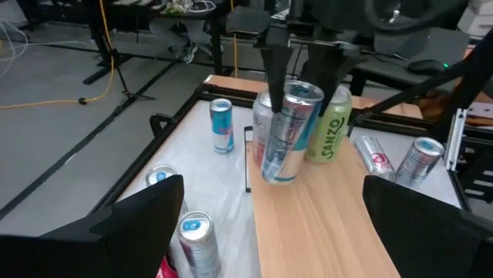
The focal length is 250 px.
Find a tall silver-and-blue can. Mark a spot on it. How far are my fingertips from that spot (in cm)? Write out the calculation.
Where the fingertips would meet: at (271, 185), depth: about 11.0 cm
Tall silver-and-blue can: at (293, 122), depth: about 28.6 cm
Ahead = object depth - fingertip depth = 28.6 - 11.0 = 17.6 cm
Right of the fingertips: about 4.2 cm
Down from the fingertips: about -4.1 cm
Total distance = sqrt(ahead^2 + right^2 + down^2) = sqrt(17.6^2 + 4.2^2 + (-4.1)^2) = 18.6 cm
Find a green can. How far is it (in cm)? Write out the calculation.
Position in the image: (329, 132)
Opposite edges: (319, 161), (345, 87)
Apparent span = sqrt((345 - 319)^2 + (161 - 87)^2) = 78 px
Actual span: about 12.4 cm
Depth = focal length * actual span / apparent span = 250 * 12.4 / 78 = 39.7 cm
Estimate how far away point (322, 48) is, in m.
0.295
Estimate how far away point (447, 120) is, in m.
0.638
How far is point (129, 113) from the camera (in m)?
2.215
